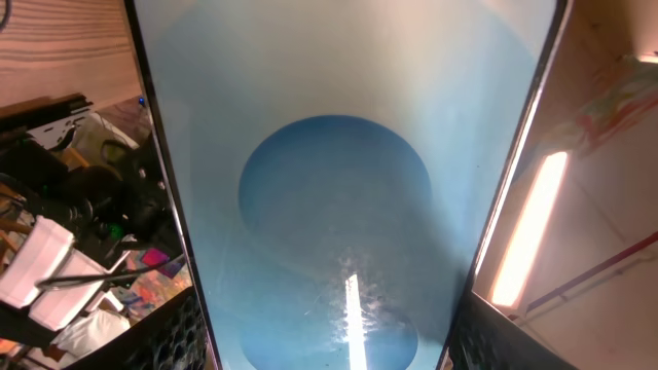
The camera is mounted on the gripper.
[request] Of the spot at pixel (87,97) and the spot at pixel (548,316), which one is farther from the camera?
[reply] The spot at pixel (548,316) is further.
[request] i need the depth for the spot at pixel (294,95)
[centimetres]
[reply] 6.4cm.
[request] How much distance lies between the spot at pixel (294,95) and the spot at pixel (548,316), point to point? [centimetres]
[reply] I get 276.9cm.
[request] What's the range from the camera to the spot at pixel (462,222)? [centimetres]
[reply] I'd say 7.6cm.
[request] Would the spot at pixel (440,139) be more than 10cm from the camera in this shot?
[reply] No.
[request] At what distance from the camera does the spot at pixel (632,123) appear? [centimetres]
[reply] Close to 217.1cm.
